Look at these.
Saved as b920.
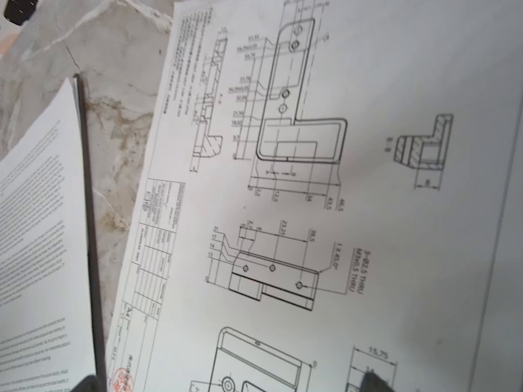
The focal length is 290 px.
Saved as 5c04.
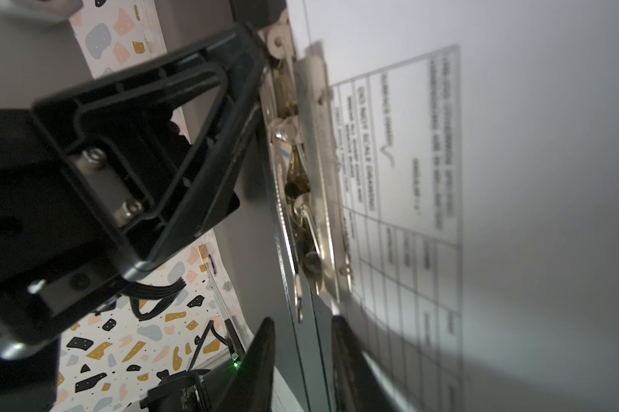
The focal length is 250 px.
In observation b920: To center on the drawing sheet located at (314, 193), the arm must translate right.
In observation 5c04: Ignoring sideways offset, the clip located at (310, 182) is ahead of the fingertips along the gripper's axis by 0.013 metres.
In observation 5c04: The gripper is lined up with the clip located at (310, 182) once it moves 0.004 metres right and 0.052 metres up.
